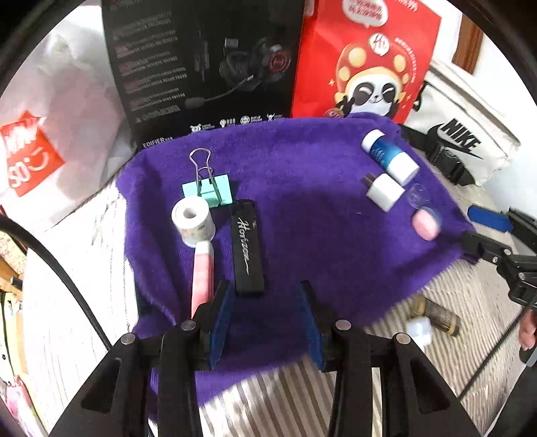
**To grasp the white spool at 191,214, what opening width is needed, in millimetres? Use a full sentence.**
The white spool at 191,214 has a width of 26 millimeters.

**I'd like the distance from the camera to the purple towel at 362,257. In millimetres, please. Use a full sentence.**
The estimated depth of the purple towel at 362,257 from the camera is 164 millimeters.

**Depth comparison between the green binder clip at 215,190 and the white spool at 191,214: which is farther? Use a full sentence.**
Between the green binder clip at 215,190 and the white spool at 191,214, the greater distance from the camera belongs to the green binder clip.

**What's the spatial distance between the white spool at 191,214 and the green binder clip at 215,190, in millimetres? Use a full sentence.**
The direct distance between the white spool at 191,214 and the green binder clip at 215,190 works out to 36 millimeters.

